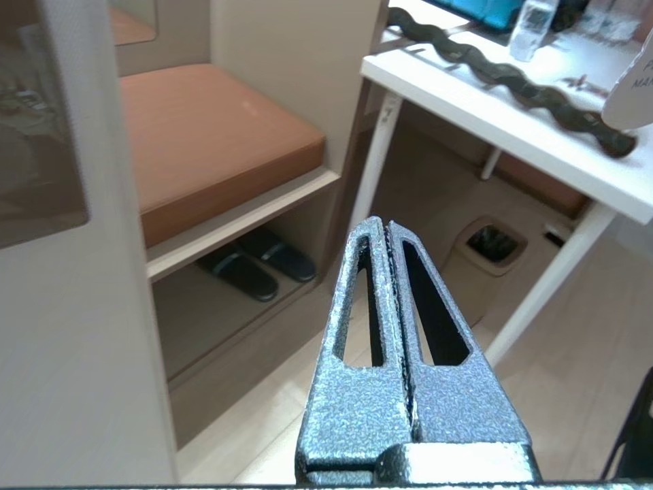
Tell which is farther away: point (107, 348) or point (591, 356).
point (591, 356)
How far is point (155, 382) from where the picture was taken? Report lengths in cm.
42.6 cm
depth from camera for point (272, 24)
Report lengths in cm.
100.7 cm
